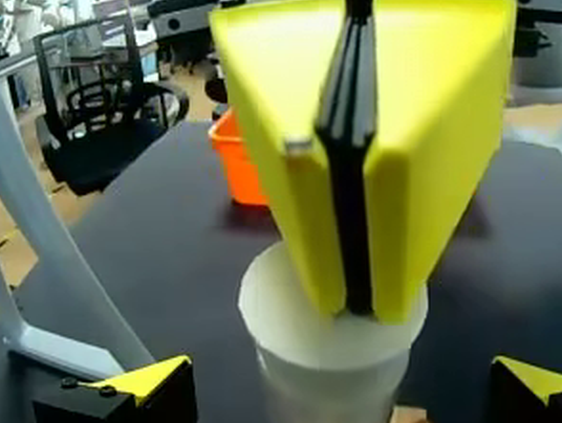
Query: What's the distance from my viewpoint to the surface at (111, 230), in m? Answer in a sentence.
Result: The z-distance from the camera to the surface at (111, 230) is 0.442 m.
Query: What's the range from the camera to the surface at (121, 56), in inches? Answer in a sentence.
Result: The estimated depth of the surface at (121, 56) from the camera is 61.6 in.
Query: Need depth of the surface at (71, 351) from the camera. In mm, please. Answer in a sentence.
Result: From the lens, the surface at (71, 351) is about 282 mm away.
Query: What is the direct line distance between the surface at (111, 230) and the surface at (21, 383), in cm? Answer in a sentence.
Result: Going straight from the surface at (111, 230) to the surface at (21, 383) covers 21.3 cm.
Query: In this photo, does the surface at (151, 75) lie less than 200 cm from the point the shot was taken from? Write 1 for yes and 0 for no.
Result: 0
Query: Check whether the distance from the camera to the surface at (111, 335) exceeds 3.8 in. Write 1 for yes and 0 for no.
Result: 1
